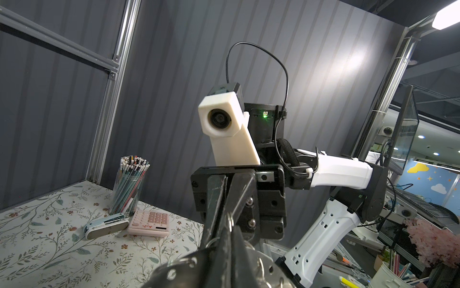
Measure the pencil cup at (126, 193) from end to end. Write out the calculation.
Physical span ~ 12.9 cm
Endpoints: (123, 212), (130, 175)
Span in pixels = sqrt((130 - 123)**2 + (212 - 175)**2) = 38 px
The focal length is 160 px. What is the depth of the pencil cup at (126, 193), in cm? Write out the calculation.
Distance from the camera = focal length * physical span / span in pixels = 160 * 12.9 / 38 = 54.3 cm
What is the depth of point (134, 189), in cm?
55.4
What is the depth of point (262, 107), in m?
0.227
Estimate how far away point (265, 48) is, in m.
0.624
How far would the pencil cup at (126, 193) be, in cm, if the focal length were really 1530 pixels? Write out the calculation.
Distance from the camera = focal length * physical span / span in pixels = 1530 * 12.9 / 38 = 519.4 cm
